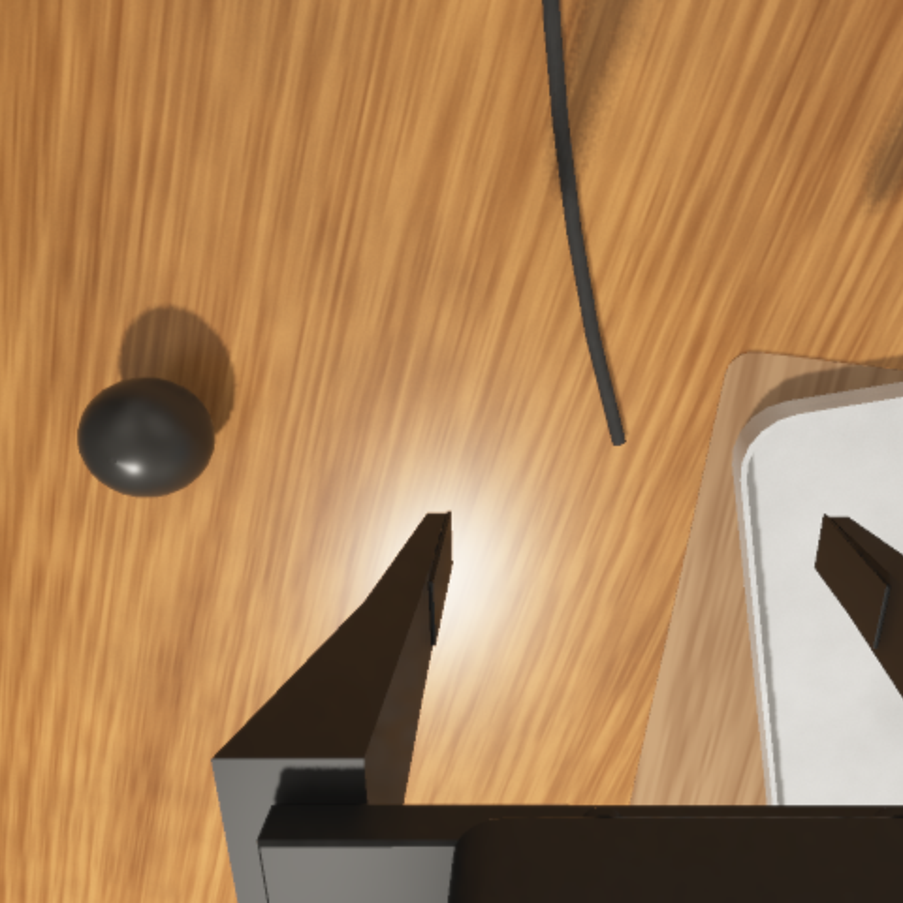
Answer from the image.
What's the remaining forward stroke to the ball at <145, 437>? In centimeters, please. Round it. about 7 cm
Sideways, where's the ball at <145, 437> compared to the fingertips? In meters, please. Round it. left 0.15 m
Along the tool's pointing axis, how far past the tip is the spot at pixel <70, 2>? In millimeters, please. about 106 mm
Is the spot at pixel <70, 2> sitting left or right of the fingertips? left
